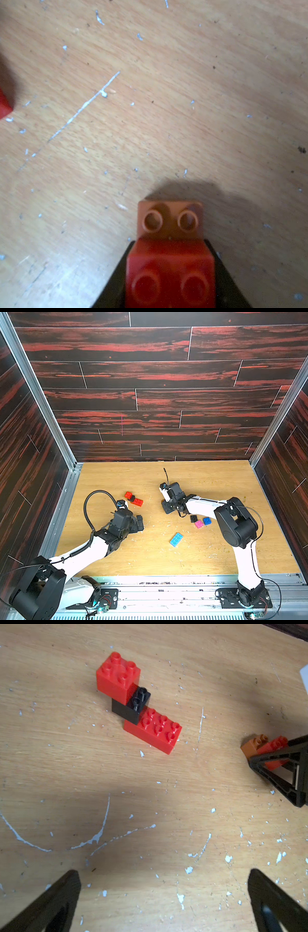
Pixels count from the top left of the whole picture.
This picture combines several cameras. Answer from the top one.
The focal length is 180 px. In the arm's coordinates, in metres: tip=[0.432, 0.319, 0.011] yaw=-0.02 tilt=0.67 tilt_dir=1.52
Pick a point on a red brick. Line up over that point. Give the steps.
Red brick: pixel (169, 277)
Spot straight below the gripper: (165, 249)
Offset right in the picture ~ 0.001 m
Offset up in the picture ~ 0.000 m
Picture right, in the arm's axes = (cos(yaw), sin(yaw)) = (cos(-0.02), sin(-0.02)) = (1.000, -0.020)
Picture up, in the arm's axes = (-sin(yaw), cos(yaw)) = (0.020, 1.000)
Move = offset right * picture right + offset up * picture up = 0.001 * (1.000, -0.020) + 0.000 * (0.020, 1.000) = (0.001, 0.000) m
New position = tip + move = (0.432, 0.319) + (0.001, 0.000) = (0.433, 0.319) m
Length of the move = sqrt(0.001**2 + 0.000**2) = 0.001 m
Lined up before moving (within 0.02 m)? 0.001 < 0.02, so yes
